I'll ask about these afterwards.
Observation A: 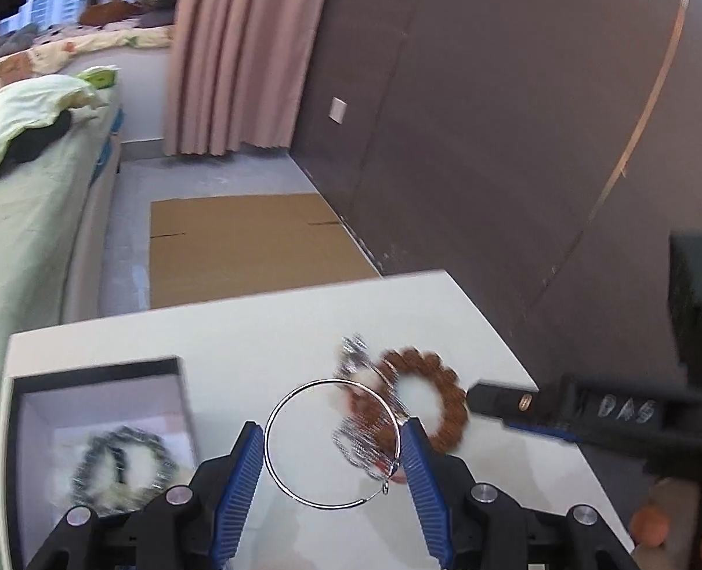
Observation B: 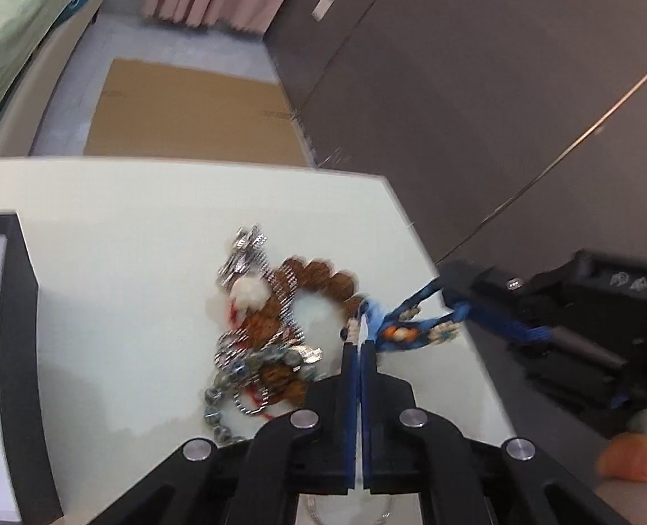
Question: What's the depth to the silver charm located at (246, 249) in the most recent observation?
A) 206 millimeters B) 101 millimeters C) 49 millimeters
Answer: A) 206 millimeters

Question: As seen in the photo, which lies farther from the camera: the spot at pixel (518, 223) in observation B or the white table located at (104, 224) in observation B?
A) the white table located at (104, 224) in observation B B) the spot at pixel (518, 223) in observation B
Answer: B) the spot at pixel (518, 223) in observation B

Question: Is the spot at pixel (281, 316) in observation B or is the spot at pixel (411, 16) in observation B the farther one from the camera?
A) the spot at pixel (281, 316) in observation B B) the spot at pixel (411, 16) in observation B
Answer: B) the spot at pixel (411, 16) in observation B

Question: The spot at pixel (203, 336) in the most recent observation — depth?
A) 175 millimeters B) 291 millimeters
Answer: A) 175 millimeters

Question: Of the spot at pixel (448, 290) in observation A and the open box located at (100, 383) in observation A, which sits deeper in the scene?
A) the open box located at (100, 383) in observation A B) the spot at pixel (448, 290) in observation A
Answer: B) the spot at pixel (448, 290) in observation A

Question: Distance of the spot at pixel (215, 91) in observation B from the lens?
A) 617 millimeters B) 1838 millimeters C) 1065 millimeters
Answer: C) 1065 millimeters

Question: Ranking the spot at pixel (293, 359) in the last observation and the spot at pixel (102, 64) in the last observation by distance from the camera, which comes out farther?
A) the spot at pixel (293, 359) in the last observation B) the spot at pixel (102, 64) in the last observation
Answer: B) the spot at pixel (102, 64) in the last observation

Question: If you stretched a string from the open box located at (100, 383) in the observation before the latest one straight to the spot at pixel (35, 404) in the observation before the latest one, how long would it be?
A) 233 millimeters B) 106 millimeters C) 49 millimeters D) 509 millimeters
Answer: C) 49 millimeters

